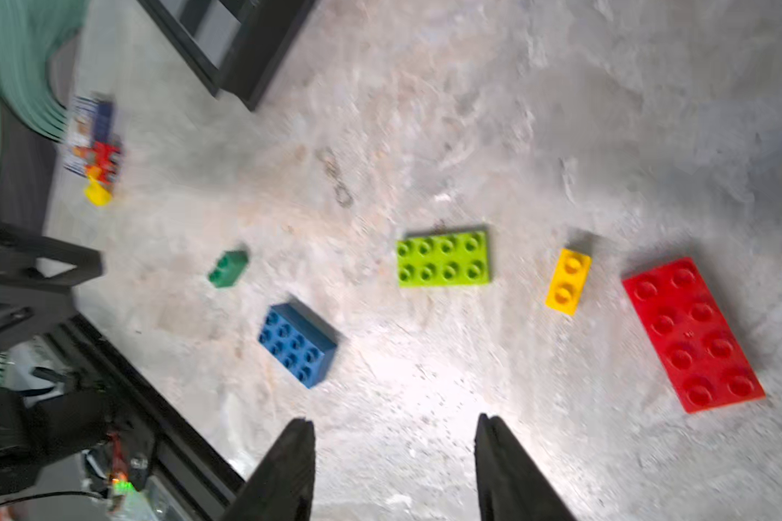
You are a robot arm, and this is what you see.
Trimming the image from the bottom edge upward, which of the blue brick at (295, 342) or the lime green brick at (444, 260) stays visible longer?
Answer:
The lime green brick.
If a reach ended at the lime green brick at (444, 260) instead of the yellow brick at (572, 267), which way must the arm go to fix it, left or right?
Answer:
Right.
Rotate the picture 90 degrees anticlockwise: which edge, bottom or top, is the yellow brick at (572, 267) now closer to?
Answer:
Top.
Knock the blue brick at (295, 342) into the lime green brick at (444, 260): which way does the lime green brick at (444, 260) go on camera, right or left?
Answer:
Right.
Starting a slow upward pan at the bottom of the picture, which would a viewer see before the other: the blue brick at (295, 342) or the lime green brick at (444, 260)?
Answer:
The blue brick.
